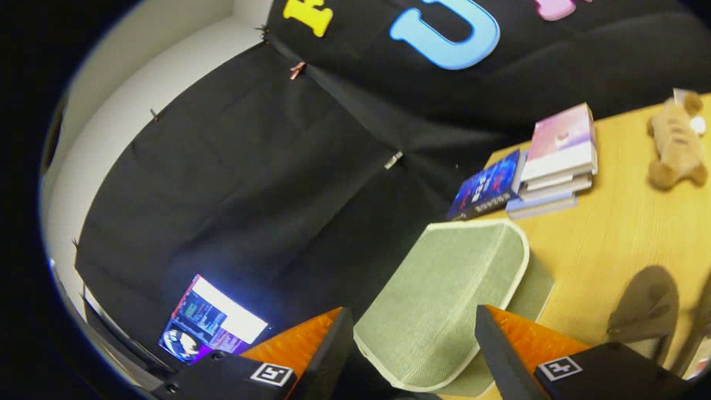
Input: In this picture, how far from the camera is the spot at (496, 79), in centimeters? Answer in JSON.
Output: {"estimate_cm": 62.0}
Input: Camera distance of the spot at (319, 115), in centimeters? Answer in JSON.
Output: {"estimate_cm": 116.4}
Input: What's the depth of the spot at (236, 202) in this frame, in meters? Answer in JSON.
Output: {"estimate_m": 0.990}
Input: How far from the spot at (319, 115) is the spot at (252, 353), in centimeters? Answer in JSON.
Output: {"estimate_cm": 121.2}
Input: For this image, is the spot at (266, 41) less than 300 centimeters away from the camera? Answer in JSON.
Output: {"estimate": true}
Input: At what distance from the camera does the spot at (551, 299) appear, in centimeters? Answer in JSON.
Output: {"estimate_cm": 27.4}
